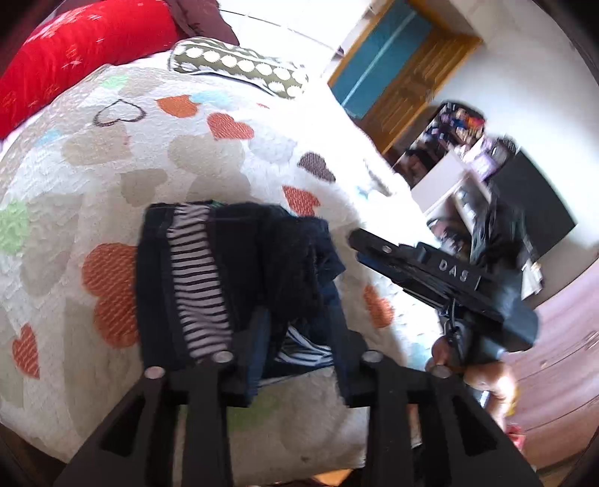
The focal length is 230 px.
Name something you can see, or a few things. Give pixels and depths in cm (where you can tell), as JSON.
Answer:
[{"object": "heart-patterned quilt", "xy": [112, 180], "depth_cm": 19.4}, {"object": "green dotted pillow", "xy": [240, 67], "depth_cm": 45.6}, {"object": "dark navy pants", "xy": [232, 270], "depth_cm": 16.7}, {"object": "red bolster", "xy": [75, 49]}, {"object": "door", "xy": [393, 56]}]

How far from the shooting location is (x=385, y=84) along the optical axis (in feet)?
8.253

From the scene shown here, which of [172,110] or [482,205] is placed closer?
[172,110]

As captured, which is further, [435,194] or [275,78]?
[435,194]

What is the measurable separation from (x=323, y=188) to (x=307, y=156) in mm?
87

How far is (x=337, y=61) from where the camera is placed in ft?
6.460

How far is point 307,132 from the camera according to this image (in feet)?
1.536

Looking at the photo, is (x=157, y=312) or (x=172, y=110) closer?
(x=157, y=312)

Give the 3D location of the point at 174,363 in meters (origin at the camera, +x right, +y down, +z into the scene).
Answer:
(-0.087, 0.079, 0.133)

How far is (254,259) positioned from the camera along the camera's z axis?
6.74 inches

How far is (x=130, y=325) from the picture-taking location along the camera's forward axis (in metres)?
0.141

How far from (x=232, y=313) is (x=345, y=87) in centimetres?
342.8

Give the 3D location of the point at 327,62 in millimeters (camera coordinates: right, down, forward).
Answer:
(275, -1756, 1592)

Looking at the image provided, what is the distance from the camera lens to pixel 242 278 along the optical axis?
16.7 centimetres

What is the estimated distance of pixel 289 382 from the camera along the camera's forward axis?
0.589 feet

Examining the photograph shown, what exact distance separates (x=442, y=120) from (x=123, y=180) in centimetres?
248.7

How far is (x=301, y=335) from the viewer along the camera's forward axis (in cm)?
16.8

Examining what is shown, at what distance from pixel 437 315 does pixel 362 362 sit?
13.79 inches
